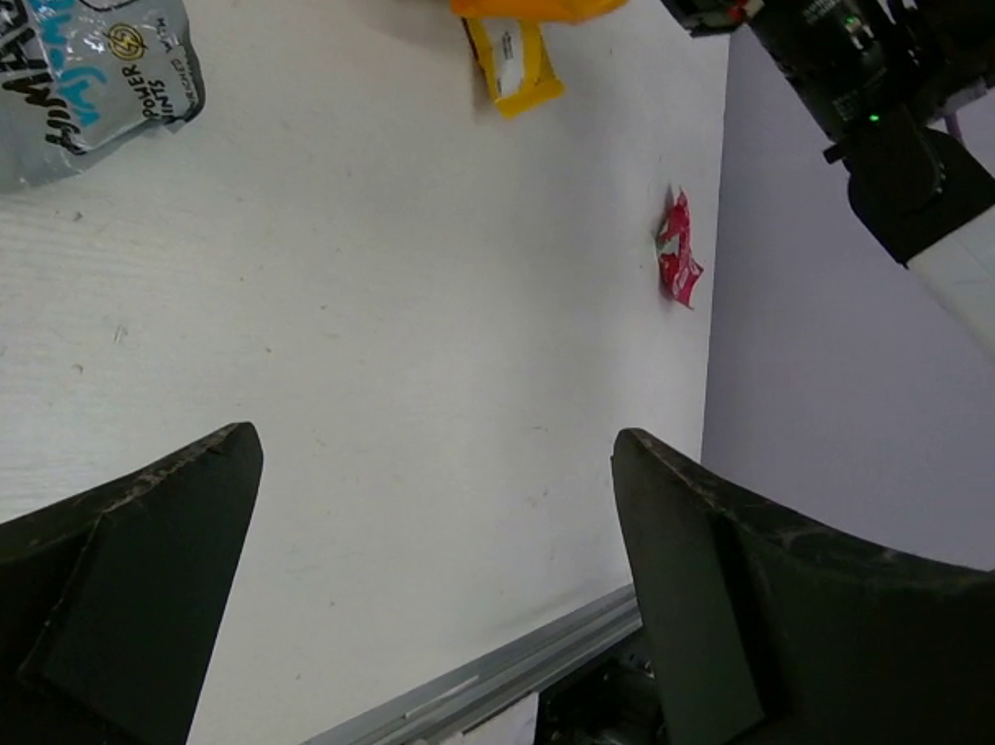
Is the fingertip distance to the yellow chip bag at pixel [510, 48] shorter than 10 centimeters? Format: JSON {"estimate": false}
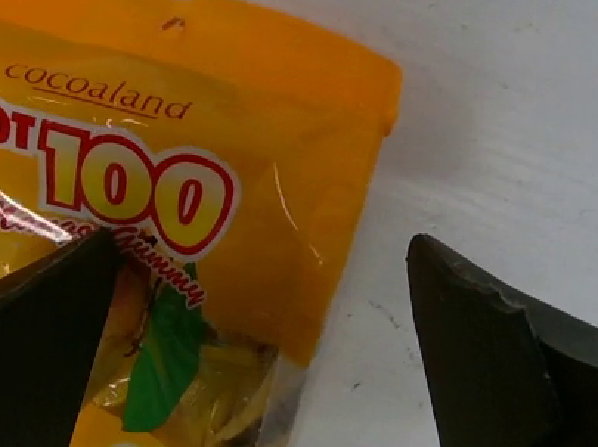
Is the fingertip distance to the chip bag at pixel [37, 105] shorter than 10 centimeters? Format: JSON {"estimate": true}
